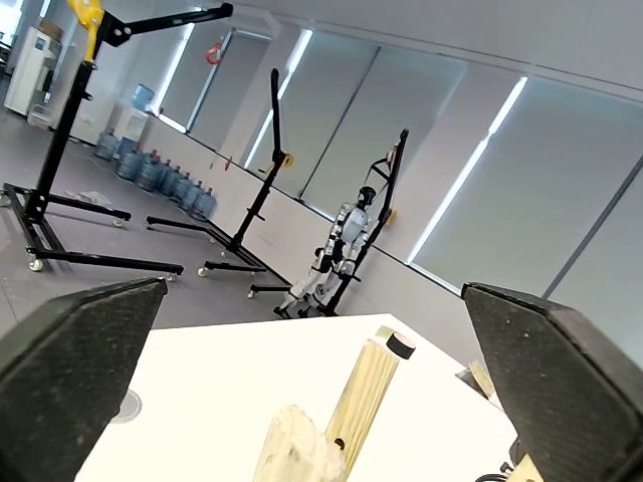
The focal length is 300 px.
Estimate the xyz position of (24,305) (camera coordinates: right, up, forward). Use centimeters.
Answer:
(-132.8, -19.0, 135.5)

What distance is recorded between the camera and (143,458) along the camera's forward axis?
1.087 feet

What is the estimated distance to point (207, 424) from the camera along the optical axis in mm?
413

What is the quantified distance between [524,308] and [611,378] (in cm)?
2.2

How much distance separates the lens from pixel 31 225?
5.965ft

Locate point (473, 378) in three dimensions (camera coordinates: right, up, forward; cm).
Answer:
(58.2, -43.9, 116.8)

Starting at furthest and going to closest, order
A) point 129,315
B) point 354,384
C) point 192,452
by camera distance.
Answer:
point 192,452
point 354,384
point 129,315

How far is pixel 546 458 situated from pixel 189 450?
16.20 inches

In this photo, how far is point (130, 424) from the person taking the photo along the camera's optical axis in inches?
14.08

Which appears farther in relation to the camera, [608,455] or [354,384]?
[354,384]

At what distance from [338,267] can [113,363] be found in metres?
2.294

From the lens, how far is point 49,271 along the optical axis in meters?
1.648

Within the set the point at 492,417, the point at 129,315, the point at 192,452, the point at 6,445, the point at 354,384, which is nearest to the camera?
the point at 6,445

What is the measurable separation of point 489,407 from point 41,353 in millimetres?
1257

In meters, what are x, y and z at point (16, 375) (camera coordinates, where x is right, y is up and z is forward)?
(-0.048, -0.018, 0.047)

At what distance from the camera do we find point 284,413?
0.178m

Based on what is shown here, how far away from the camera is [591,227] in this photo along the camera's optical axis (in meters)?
2.145

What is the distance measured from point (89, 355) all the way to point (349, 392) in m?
0.190

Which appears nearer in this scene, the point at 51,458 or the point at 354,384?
the point at 51,458

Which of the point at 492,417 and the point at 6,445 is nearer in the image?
the point at 6,445

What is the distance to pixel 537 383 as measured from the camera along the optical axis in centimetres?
6.5

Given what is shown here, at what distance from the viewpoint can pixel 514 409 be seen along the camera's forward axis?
0.073 meters
